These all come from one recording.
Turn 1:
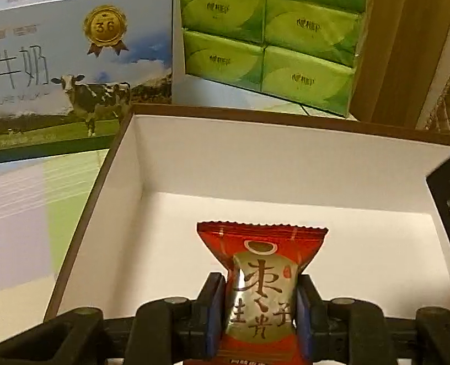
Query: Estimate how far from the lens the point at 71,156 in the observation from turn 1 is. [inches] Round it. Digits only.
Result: 19
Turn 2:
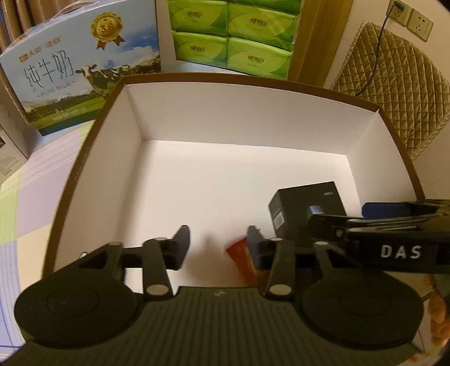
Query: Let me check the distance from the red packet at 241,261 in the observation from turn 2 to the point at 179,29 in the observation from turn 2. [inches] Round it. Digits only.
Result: 18
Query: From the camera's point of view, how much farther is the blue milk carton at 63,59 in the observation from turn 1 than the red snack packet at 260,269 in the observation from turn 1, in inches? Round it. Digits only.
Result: 11
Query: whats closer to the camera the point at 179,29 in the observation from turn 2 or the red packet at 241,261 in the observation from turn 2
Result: red packet at 241,261 in the observation from turn 2
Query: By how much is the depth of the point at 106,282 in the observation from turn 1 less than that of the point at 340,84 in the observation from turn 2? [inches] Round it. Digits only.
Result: 12
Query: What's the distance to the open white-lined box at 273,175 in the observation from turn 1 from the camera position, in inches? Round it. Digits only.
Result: 16
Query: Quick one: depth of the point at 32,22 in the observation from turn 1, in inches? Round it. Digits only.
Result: 14
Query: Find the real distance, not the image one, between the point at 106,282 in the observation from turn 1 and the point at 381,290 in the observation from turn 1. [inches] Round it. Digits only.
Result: 10
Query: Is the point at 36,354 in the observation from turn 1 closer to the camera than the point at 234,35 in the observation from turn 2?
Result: yep
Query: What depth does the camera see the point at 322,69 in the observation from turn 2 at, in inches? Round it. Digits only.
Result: 27
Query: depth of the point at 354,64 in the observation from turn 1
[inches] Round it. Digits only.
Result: 20
